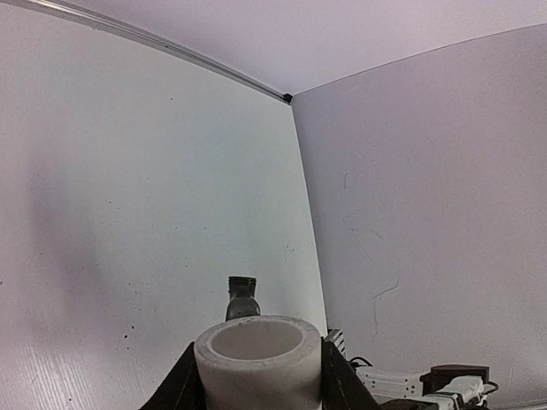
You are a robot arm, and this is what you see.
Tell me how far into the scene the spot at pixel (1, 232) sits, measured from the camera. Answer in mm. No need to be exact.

241

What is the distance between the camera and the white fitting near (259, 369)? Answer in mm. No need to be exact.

69

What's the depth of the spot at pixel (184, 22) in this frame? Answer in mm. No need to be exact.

483

